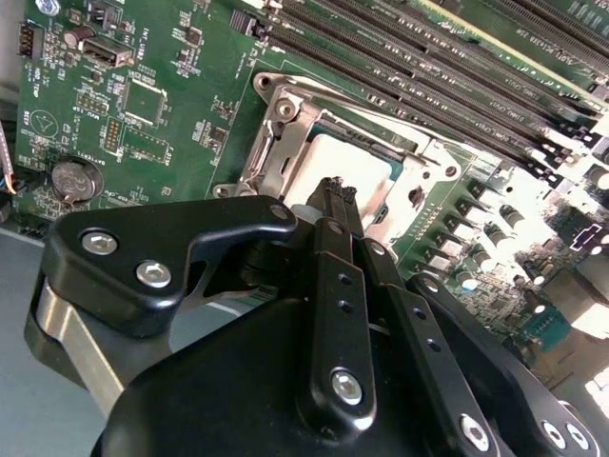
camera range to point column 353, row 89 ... 16 cm
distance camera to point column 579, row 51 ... 15 cm
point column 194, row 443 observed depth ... 5 cm
